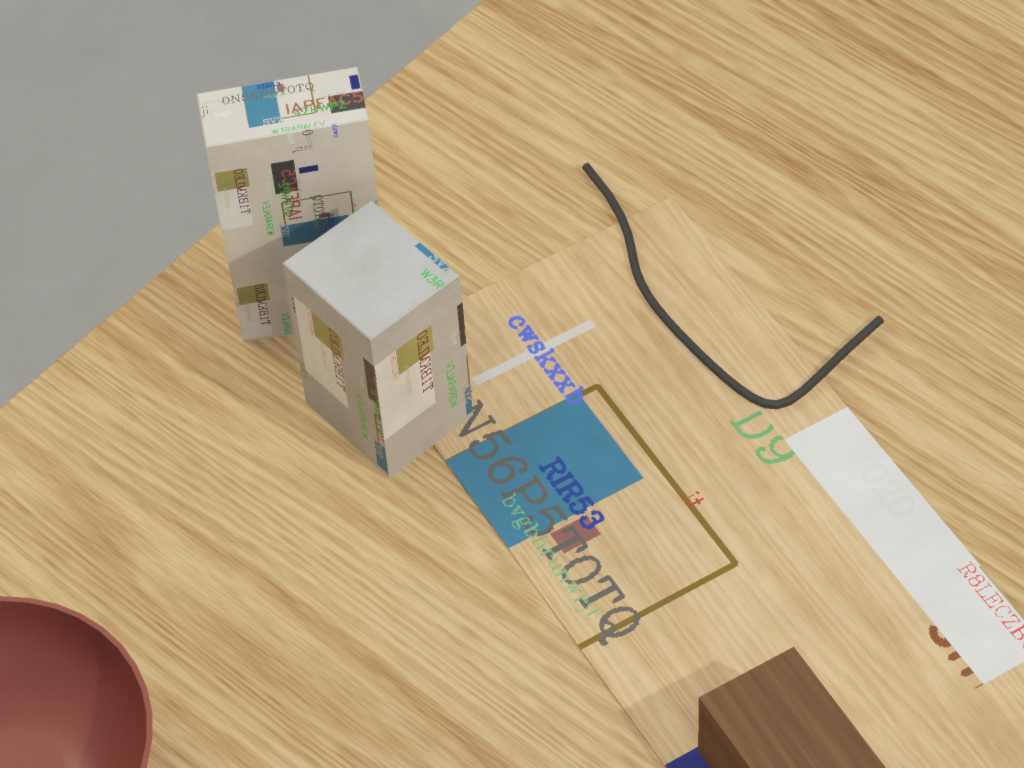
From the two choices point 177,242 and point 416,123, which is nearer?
point 416,123

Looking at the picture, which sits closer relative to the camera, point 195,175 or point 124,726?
point 124,726

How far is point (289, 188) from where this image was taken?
1595 millimetres

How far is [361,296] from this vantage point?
154.5cm

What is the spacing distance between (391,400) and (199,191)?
1466 millimetres

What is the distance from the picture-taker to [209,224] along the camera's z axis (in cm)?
298.1

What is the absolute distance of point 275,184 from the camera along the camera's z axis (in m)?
1.59

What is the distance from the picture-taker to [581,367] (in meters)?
1.67

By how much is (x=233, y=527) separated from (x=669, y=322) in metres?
0.28

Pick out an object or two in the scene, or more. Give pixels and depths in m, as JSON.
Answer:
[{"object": "box", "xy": [284, 179], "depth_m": 1.589}]

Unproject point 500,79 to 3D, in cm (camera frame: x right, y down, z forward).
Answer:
(-0.7, -18.8, 180.9)

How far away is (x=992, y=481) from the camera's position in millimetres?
1613

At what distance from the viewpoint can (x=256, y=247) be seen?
162.9 centimetres

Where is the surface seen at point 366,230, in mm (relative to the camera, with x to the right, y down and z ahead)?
(-78, -83, 1572)

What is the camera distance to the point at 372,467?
1.64 meters

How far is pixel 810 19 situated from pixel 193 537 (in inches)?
20.65

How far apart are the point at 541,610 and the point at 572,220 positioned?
27.4 centimetres

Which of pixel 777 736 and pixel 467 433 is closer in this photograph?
pixel 777 736
